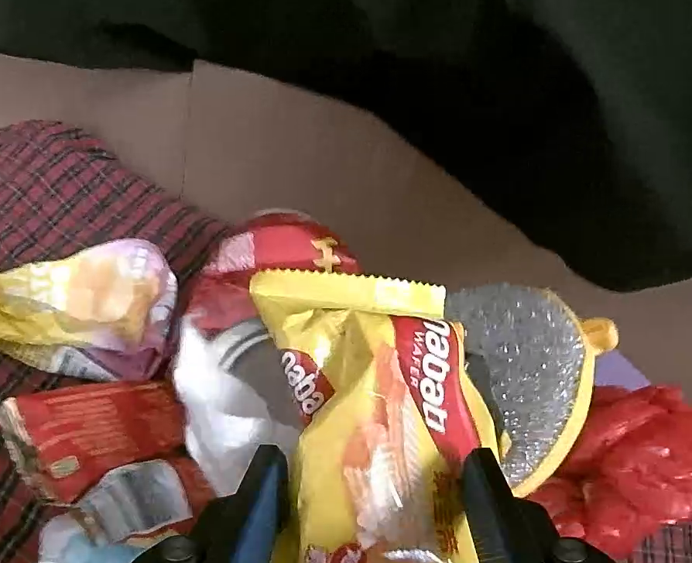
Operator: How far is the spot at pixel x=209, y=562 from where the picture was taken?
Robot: Approximately 68 millimetres.
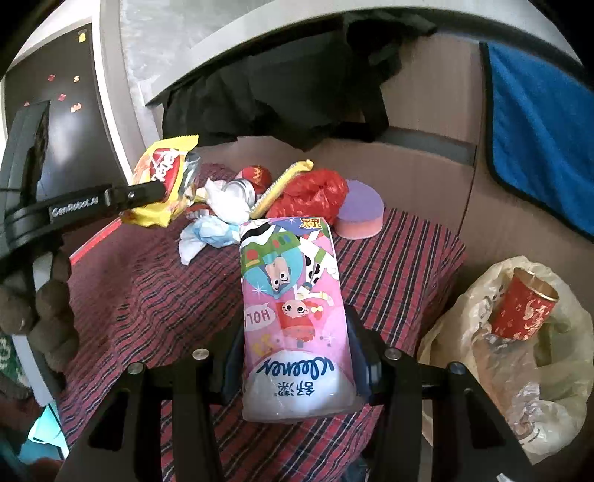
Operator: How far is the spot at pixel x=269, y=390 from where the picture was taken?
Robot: Approximately 80 millimetres.
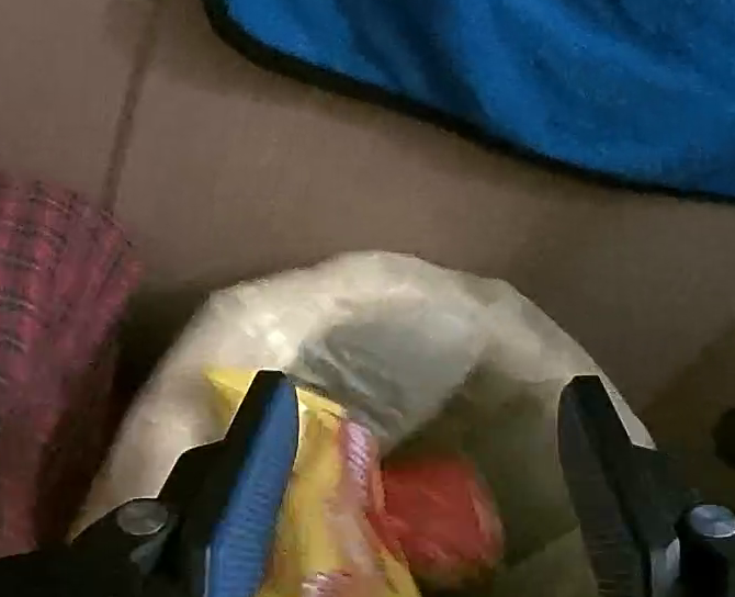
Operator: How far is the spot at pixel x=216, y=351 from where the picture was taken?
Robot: Approximately 240 millimetres.
